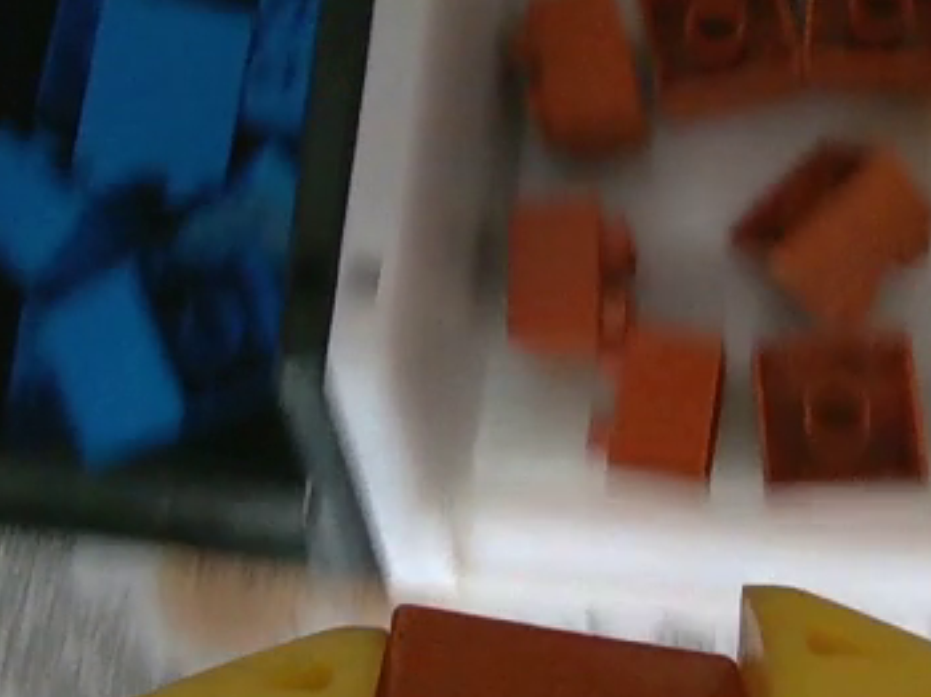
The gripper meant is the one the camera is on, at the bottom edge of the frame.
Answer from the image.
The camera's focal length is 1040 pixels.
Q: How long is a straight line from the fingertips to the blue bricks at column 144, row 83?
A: 0.174 m.
